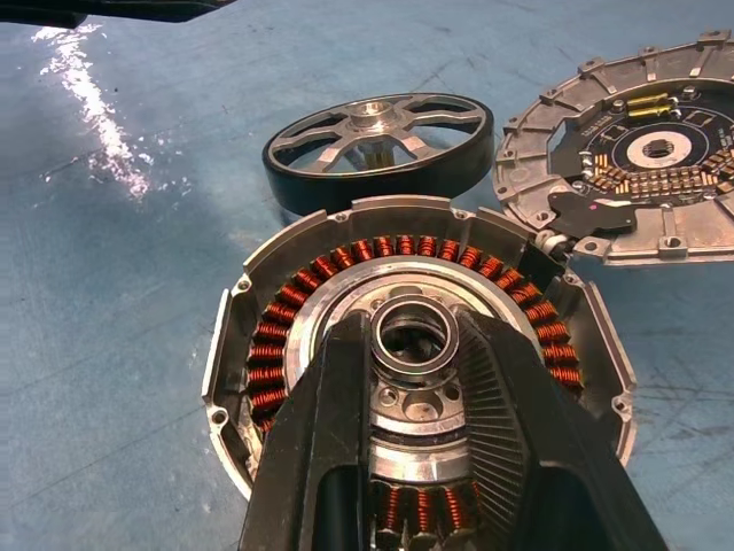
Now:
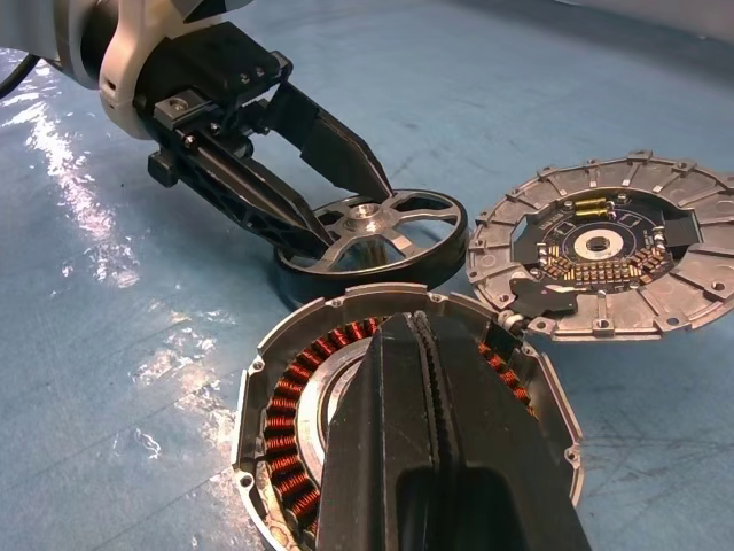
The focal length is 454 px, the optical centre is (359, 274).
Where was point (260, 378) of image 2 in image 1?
[248, 300]
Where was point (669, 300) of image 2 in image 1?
out of view
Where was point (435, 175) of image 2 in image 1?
[468, 84]
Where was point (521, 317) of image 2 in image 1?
[564, 238]
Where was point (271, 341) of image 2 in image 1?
[260, 258]
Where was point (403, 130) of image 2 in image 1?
[433, 34]
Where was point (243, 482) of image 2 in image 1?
[216, 418]
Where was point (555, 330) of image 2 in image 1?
[609, 251]
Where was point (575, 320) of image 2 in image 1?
[633, 240]
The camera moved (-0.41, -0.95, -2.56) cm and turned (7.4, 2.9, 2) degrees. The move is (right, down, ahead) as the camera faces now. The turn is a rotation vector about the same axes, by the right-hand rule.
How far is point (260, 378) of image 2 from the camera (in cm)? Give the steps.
In image 1: (248, 300)
Lens distortion: small
Without the rotation = (248, 300) rotated by (-7.4, -2.9, -2) degrees = (223, 365)
Parallax in x = 223 − 260 = -37 px
Pixels from centre = 223 − 359 = -136 px
Depth = (focal length × move right − pixels from centre × move ahead) / parallax = (454 × (-0.41) − (-136) × (-2.56)) / (-37) = (-186.14 − 348.16) / (-37) = -534.3 / (-37) = 14.4 cm
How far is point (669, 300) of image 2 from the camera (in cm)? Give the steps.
In image 1: out of view, so can't triangulate
Depth ≈ 13.3 cm
